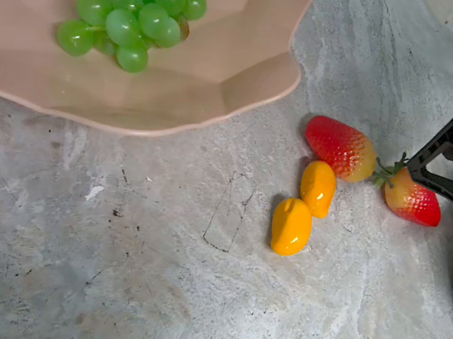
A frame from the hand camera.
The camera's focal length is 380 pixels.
If the camera pans steadily, which direction, right or left, keeps the red strawberry seen at (341, 146) in view the longest? Right.
Does the right half of the photo contain more or less of the red strawberry seen at (341, 146) than the left half? More.
